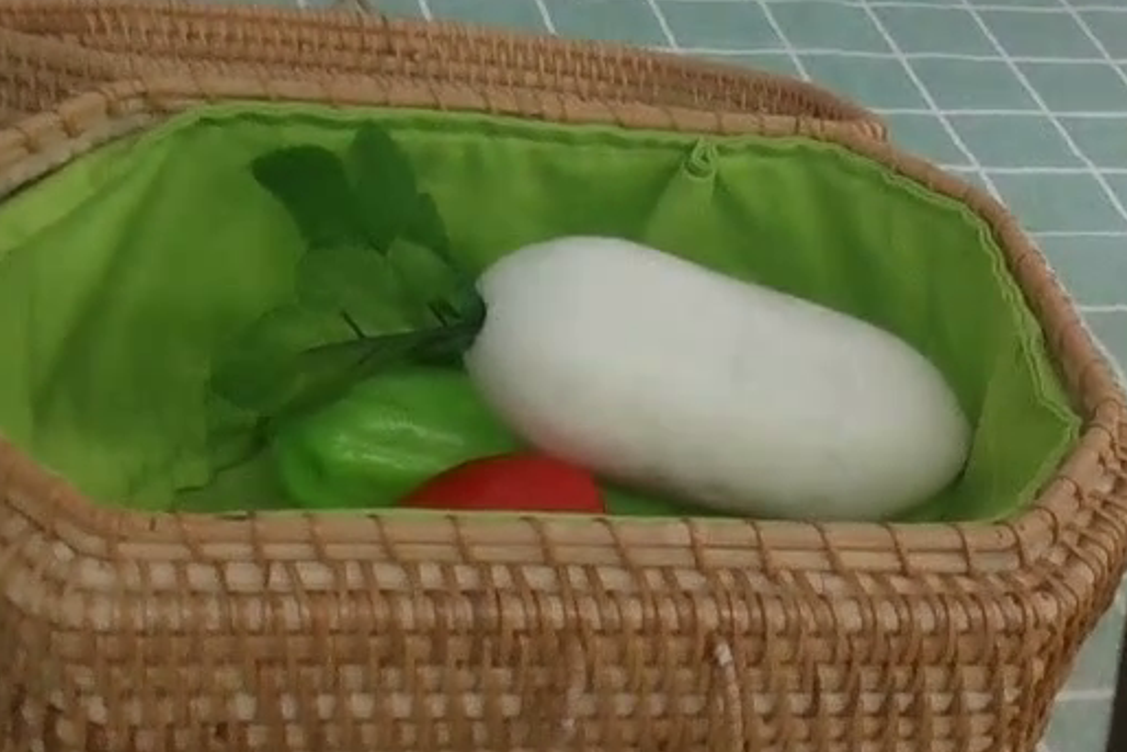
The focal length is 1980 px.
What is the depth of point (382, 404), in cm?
45.5
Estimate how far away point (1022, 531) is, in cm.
39.8
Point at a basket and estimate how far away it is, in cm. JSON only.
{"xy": [294, 748], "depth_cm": 37.1}
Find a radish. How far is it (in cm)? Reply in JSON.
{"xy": [733, 397], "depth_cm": 45.5}
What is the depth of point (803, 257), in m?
0.50
